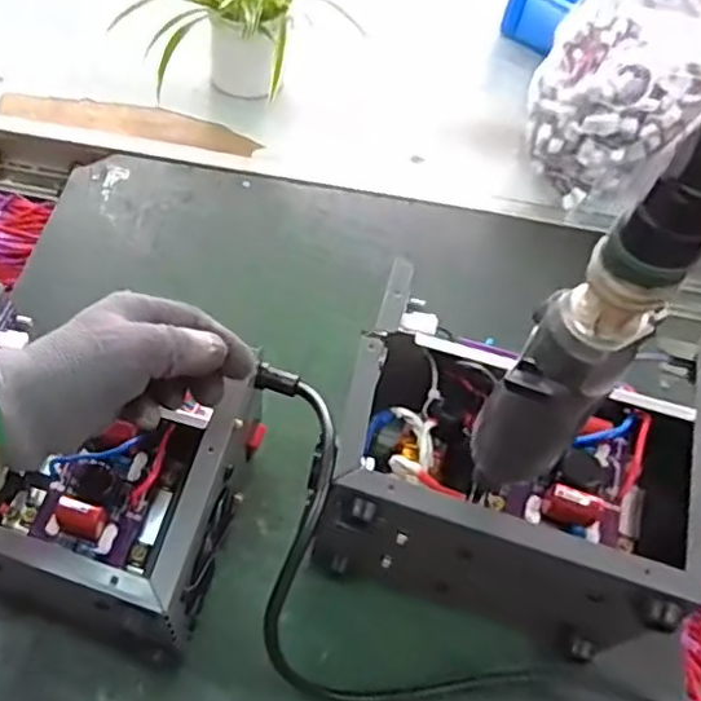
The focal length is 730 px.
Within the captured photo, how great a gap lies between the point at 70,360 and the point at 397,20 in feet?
2.63

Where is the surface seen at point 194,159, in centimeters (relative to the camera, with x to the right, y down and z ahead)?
(-18.0, -21.4, 79.9)

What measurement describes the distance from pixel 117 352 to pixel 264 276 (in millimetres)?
366

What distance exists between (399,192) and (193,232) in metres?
0.23

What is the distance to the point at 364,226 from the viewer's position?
77.0 centimetres

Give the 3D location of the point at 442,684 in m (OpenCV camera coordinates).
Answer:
(0.057, 0.233, 0.532)

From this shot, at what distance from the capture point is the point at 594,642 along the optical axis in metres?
0.54

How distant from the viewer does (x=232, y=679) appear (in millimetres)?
508

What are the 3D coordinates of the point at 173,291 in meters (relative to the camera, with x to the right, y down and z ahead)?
(-0.172, -0.056, 0.673)

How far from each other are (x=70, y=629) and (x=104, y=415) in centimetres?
24.0

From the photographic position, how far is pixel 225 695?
50.2cm

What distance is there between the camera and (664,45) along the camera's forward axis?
73.2cm

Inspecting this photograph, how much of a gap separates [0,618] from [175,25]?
623mm

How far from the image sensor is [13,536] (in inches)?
15.12

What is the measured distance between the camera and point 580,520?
464 mm

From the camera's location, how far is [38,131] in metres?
0.81

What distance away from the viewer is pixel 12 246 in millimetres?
757
